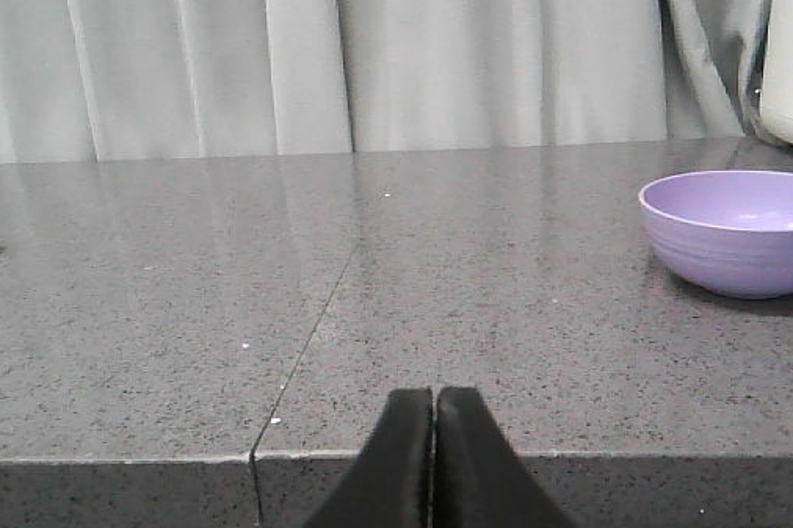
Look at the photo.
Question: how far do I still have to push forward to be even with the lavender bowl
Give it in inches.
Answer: 11.9

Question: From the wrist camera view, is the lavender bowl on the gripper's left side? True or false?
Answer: False.

